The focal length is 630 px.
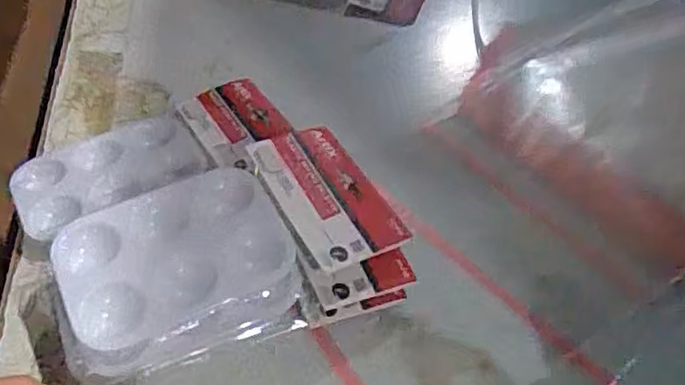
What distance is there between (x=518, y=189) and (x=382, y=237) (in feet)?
0.405

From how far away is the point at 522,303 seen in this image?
0.392 m

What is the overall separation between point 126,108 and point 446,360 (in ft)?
0.995

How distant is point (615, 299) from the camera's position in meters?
0.397

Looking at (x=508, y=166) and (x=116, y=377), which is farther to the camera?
(x=508, y=166)

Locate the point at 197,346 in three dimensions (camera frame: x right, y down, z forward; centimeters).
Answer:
(-7.8, 8.2, 33.4)

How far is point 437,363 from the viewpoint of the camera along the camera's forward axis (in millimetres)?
362

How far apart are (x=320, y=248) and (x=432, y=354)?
8.9cm

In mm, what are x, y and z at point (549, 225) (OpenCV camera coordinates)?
(138, 22, 428)

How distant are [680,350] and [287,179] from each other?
0.805 feet

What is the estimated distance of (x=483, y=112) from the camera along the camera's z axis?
483mm

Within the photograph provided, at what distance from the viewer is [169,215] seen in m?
0.363

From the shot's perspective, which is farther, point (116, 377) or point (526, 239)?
point (526, 239)

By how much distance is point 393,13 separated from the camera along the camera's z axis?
592 mm

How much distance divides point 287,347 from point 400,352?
6.5 centimetres

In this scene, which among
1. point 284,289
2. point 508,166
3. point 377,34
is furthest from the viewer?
point 377,34

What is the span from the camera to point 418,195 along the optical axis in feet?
1.442

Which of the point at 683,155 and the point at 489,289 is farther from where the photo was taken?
the point at 683,155

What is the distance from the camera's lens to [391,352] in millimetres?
363

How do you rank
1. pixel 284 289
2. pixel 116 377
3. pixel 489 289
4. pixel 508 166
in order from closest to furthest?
pixel 116 377 → pixel 284 289 → pixel 489 289 → pixel 508 166

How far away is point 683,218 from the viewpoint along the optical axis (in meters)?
0.427

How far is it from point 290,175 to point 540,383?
187 mm

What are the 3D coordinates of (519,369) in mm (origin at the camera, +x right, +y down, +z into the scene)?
(101, 101, 366)
